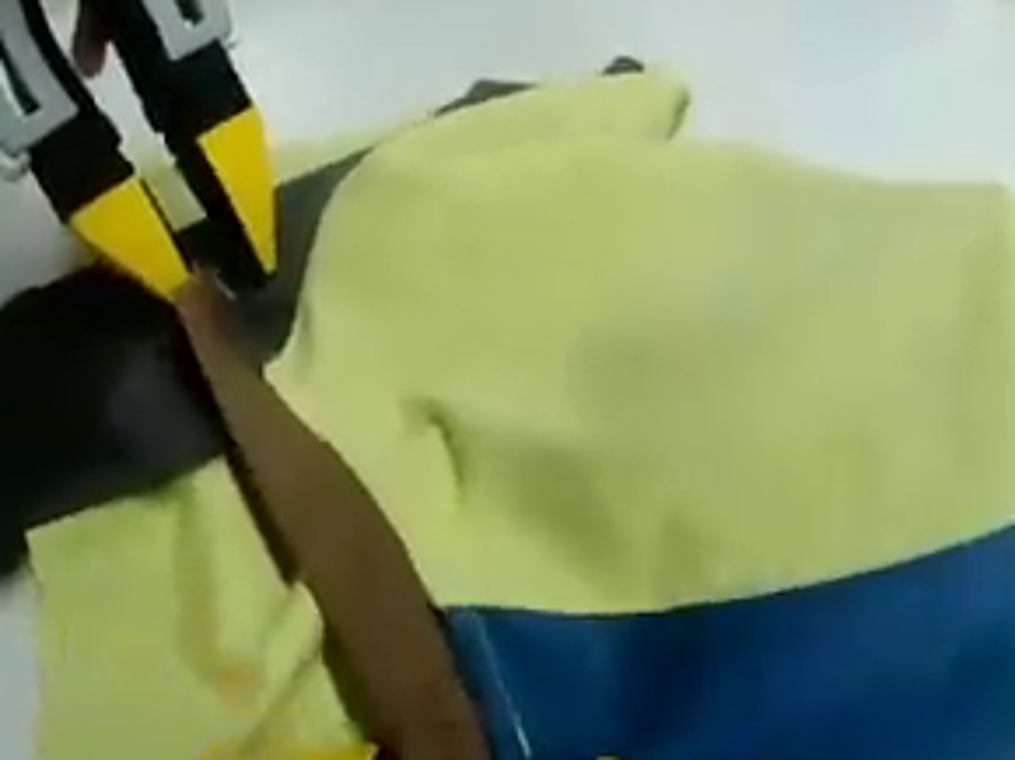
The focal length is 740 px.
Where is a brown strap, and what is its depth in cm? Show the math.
Position in the image: (334, 541)
Endpoints: (289, 572), (387, 524)
Size in the image = √((387 − 289)² + (572 − 524)²) = 109 px
Real size ≈ 2.3 cm
Distance from the camera = focal length × real size / size in the image = 740 × 2.3 / 109 = 15.6 cm
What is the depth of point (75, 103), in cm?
15.9
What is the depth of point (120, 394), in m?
0.18
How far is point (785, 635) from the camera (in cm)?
11.9
